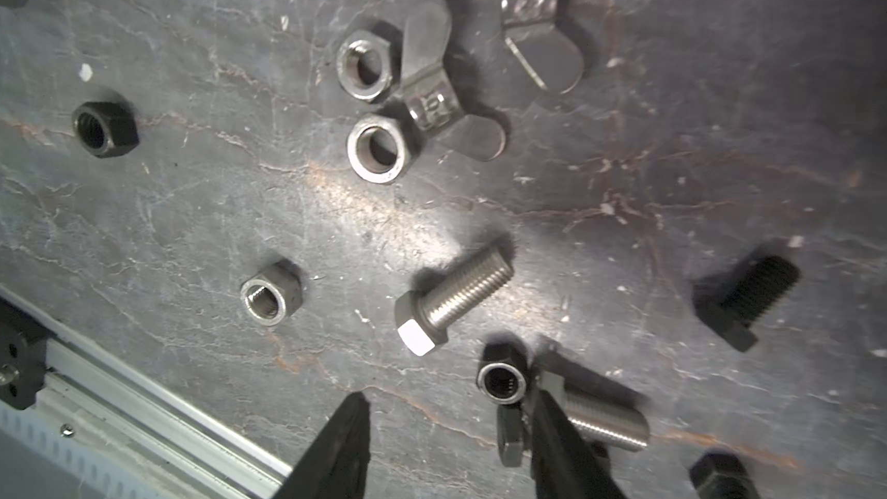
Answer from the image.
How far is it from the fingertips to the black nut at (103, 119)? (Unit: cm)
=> ~18.6 cm
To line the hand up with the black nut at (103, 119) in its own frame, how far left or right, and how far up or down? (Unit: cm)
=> left 15.0 cm, up 5.6 cm
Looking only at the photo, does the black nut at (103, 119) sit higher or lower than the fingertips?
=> higher
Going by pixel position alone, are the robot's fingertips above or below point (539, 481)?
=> above
